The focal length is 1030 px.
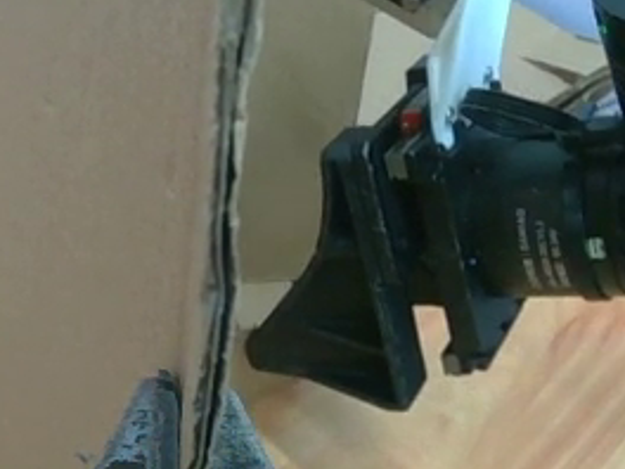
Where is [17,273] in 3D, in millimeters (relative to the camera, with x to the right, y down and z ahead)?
(-59, 8, 199)

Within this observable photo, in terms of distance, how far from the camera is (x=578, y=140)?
34.1 centimetres

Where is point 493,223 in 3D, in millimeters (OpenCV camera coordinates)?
(58, -3, 347)

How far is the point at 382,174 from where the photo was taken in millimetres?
341

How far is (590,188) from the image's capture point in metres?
0.332

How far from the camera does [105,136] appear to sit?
14.8cm

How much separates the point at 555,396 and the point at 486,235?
8.69 inches

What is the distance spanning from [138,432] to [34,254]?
0.080m

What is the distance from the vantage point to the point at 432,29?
1.112 feet

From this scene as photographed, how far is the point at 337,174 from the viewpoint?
343mm

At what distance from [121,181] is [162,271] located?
0.052ft

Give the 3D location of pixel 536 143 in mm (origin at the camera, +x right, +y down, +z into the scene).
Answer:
(72, -30, 349)

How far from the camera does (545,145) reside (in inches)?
13.59

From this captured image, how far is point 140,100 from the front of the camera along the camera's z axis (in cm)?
13.5

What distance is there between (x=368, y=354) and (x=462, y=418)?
14.2cm

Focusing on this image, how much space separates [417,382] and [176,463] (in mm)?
271

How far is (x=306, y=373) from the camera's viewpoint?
0.401 metres
